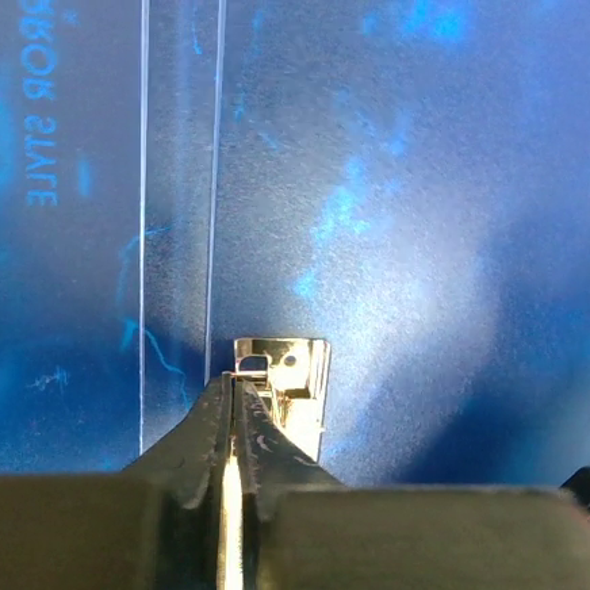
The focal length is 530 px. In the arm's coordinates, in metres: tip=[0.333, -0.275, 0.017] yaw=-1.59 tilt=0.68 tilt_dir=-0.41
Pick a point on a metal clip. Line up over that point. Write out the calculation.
Metal clip: at (287, 368)
Going straight down, the gripper lands at: (236, 398)
Error right in the picture ≈ 0.018 m
Error up in the picture ≈ 0.005 m
Picture right, in the arm's axes = (cos(yaw), sin(yaw)) = (cos(-1.59), sin(-1.59)) = (-0.019, -1.000)
Picture up, in the arm's axes = (-sin(yaw), cos(yaw)) = (1.000, -0.019)
Move = error right · picture right + error up · picture up = 0.018 · (-0.019, -1.000) + 0.005 · (1.000, -0.019) = (0.005, -0.018) m
Target = tip + move = (0.333, -0.275) + (0.005, -0.018) = (0.338, -0.293) m
Distance to move = √(0.005² + (-0.018)²) = 0.019 m
Lined up before the move (within 0.02 m)? 0.019 < 0.02, so yes
